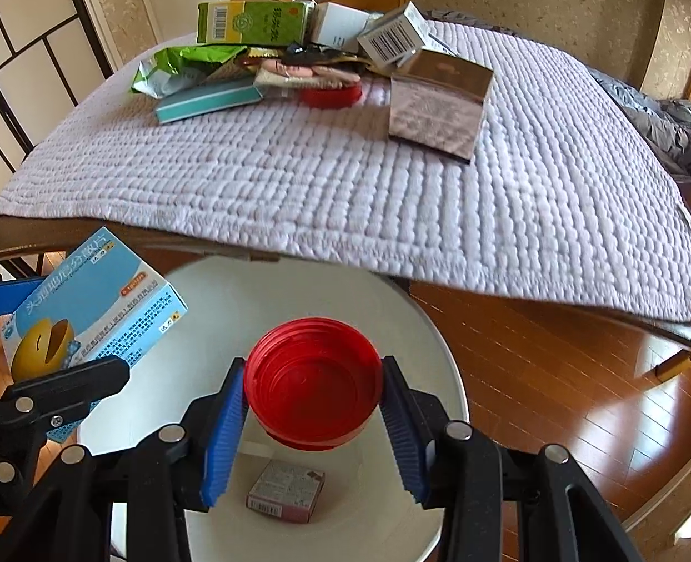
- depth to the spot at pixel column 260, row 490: 329 mm
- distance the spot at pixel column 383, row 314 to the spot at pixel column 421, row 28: 215 mm
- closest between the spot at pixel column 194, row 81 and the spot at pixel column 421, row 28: the spot at pixel column 421, row 28
